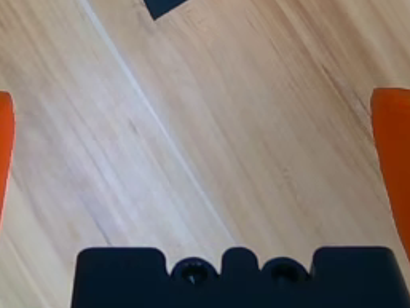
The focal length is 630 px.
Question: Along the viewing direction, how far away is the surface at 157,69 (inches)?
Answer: around 14.2in

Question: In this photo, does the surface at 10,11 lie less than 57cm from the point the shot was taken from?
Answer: yes

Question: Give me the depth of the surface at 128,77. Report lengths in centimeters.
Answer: around 36.1cm

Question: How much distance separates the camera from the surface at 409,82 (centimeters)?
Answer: around 35.6cm

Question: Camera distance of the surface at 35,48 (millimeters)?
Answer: around 362mm

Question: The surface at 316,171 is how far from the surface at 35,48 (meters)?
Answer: around 0.178m

